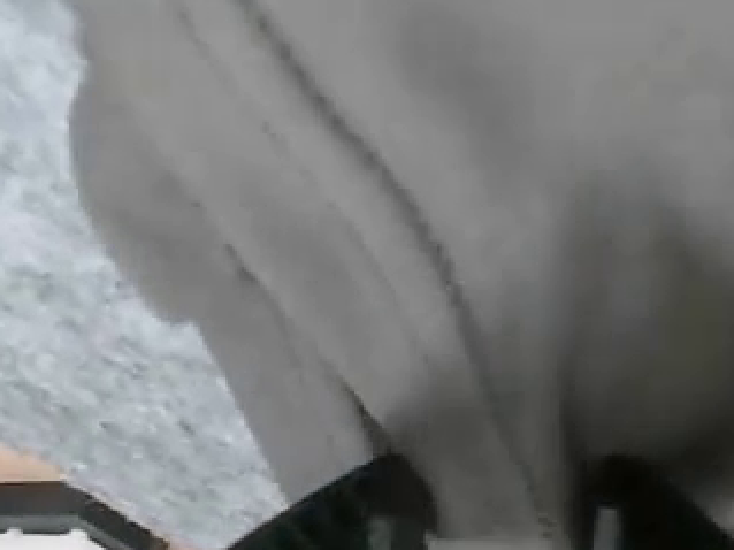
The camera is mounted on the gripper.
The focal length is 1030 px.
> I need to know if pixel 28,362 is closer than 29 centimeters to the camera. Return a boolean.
true
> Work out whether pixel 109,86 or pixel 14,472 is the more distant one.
pixel 14,472
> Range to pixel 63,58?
10.6 centimeters
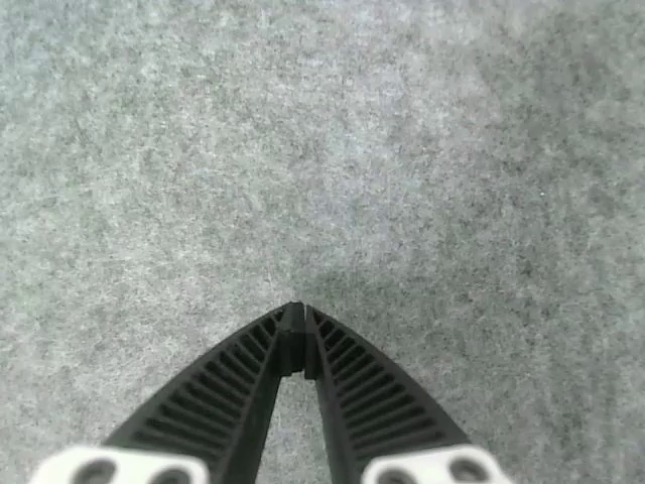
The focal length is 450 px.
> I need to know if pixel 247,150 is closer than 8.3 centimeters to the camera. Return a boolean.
false
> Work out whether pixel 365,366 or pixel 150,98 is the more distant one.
pixel 150,98
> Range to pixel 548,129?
14.0 centimeters
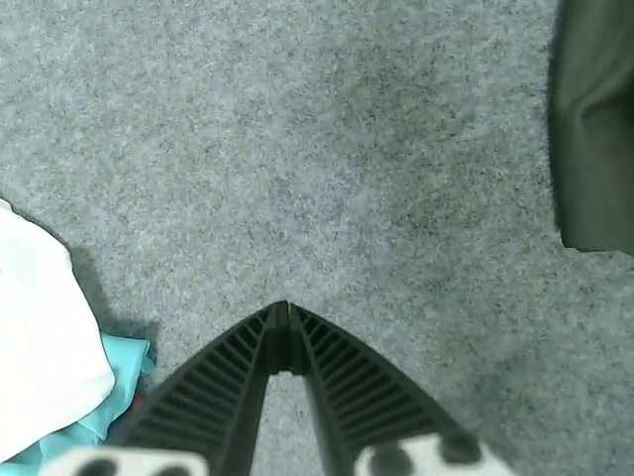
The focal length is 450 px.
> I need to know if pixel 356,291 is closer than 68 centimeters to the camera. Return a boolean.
true
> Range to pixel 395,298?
27.3 centimeters
